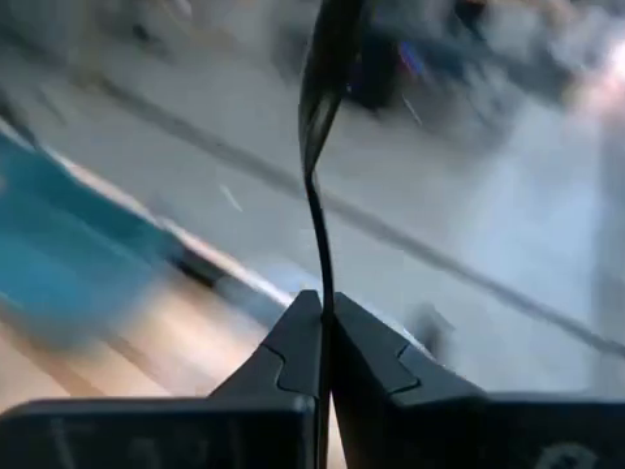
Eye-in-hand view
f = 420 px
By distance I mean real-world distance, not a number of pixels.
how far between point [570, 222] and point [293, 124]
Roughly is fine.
1.6 metres
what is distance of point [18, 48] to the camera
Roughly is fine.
2.5 metres
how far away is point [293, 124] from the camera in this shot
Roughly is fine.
2.5 metres
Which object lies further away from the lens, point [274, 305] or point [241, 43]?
point [241, 43]
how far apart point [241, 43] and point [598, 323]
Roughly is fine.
2.9 metres
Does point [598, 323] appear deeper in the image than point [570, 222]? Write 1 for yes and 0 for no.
0
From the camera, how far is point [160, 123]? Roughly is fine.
2.2 metres
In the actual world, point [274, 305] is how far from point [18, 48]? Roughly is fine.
3.0 metres
